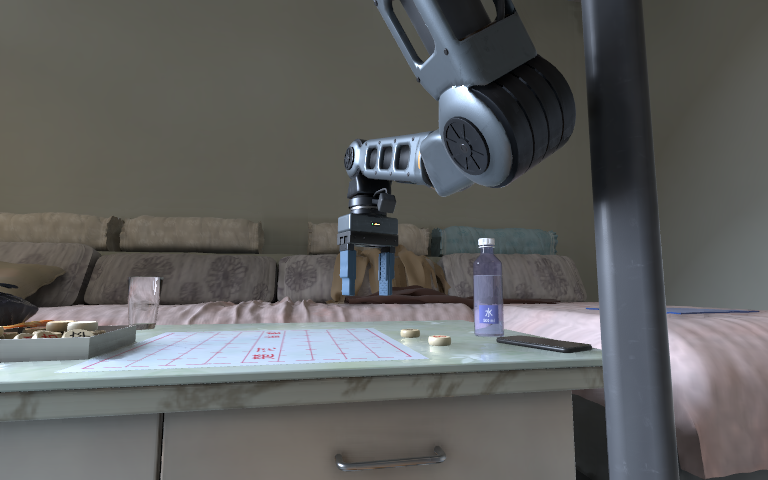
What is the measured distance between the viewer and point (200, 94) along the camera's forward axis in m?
2.350

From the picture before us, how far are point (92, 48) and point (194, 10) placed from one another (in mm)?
598

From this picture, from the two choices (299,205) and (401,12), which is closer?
(299,205)

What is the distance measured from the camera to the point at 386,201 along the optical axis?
0.612 m

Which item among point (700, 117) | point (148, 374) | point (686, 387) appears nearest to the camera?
point (148, 374)

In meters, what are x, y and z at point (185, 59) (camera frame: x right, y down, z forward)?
(-1.153, -1.049, 2.355)

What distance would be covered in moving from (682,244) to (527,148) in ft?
8.502

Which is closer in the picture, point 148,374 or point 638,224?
point 638,224

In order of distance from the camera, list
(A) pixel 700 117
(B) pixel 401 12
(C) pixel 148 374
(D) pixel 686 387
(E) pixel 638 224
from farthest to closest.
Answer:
1. (B) pixel 401 12
2. (A) pixel 700 117
3. (D) pixel 686 387
4. (C) pixel 148 374
5. (E) pixel 638 224

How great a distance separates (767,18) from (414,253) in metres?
2.059

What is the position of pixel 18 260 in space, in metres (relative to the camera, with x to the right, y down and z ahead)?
(-1.529, 0.086, 1.696)

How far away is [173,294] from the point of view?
5.705ft

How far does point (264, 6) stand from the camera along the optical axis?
248.5 centimetres

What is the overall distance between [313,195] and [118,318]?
1.282m

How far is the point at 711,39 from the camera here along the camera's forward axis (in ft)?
7.296

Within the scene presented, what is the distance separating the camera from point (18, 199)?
2106 millimetres

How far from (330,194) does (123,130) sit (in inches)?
46.67

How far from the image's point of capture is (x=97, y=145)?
2210 mm

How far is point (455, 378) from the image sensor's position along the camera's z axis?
0.552 metres

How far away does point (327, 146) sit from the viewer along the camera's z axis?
2468mm

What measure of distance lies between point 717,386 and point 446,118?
0.831 m

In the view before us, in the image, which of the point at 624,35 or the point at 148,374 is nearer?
the point at 624,35

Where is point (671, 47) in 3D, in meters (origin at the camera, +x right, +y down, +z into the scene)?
(1.749, -1.171, 2.466)
